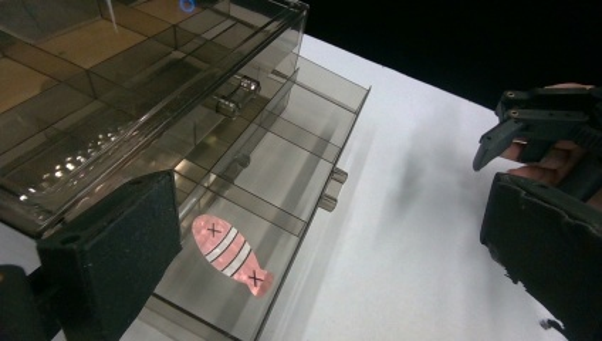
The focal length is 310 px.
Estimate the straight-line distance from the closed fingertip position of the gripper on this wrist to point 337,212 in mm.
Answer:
140

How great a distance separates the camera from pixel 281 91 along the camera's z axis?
260mm

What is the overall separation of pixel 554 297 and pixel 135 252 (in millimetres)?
92

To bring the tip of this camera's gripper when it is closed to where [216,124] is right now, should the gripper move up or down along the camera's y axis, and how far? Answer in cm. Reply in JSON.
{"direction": "up", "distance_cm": 3.4}

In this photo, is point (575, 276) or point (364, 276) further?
point (364, 276)

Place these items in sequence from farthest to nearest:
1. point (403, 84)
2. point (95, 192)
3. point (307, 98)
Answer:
point (403, 84) → point (307, 98) → point (95, 192)

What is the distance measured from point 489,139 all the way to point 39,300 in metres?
0.238

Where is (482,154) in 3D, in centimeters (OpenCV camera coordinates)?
(12.4, -1.2, 21.1)

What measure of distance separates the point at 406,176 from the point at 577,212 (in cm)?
23.3

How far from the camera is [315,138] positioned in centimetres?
29.9

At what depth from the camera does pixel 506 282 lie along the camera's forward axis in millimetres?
242

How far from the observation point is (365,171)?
0.286 m

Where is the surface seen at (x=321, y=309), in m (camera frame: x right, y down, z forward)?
(0.013, 0.089, 0.197)

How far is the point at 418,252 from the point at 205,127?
18.4cm

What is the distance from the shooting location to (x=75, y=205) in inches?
3.92

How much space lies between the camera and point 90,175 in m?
0.105

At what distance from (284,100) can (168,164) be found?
0.172 m

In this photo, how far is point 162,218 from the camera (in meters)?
0.080

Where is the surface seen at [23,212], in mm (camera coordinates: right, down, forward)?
(-84, 13, 92)

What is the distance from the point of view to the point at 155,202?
0.076 m

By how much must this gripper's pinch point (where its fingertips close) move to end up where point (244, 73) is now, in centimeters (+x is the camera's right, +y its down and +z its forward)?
(-4.2, -6.4, 6.6)

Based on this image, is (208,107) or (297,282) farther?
(297,282)

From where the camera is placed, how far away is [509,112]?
0.222 m

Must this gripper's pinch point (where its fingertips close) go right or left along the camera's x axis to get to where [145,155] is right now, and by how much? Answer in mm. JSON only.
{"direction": "left", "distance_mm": 72}

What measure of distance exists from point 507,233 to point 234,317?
0.515 ft

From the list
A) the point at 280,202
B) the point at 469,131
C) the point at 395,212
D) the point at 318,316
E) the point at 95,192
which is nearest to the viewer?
the point at 95,192

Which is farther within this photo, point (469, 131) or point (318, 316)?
point (469, 131)
